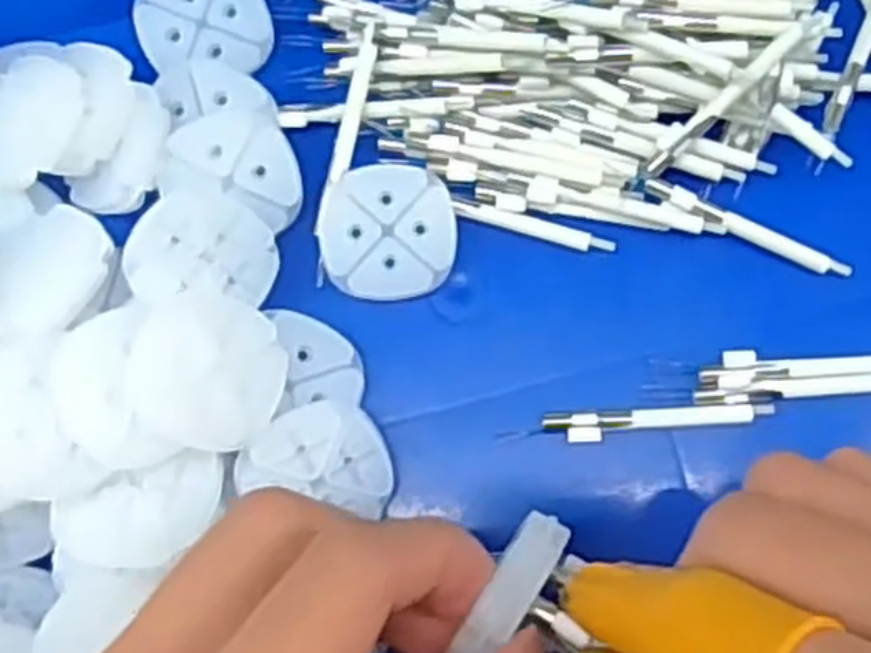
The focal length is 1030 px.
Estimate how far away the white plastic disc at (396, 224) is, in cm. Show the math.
Endpoints: (315, 233), (458, 233)
True size ≈ 3.8 cm
Size in pixels = 458 - 315 = 143 px
Depth = focal length * true size / size in pixels = 1030 * 3.8 / 143 = 27.4 cm
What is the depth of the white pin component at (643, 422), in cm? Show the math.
Endpoints: (541, 428), (772, 410)
True size ≈ 5.9 cm
Size in pixels = sqrt((772 - 541)^2 + (428 - 410)^2) = 232 px
Depth = focal length * true size / size in pixels = 1030 * 5.9 / 232 = 26.2 cm
